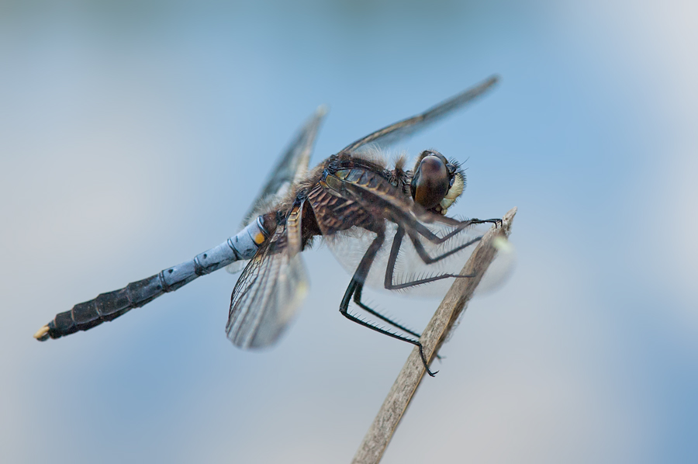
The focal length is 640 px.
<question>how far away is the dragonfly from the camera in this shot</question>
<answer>Roughly 0.051 metres from the viewpoint.</answer>
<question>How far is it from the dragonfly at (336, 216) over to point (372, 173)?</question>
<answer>It comes to 0.004 metres.</answer>
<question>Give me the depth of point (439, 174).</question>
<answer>The camera is 0.050 metres from point (439, 174).</answer>
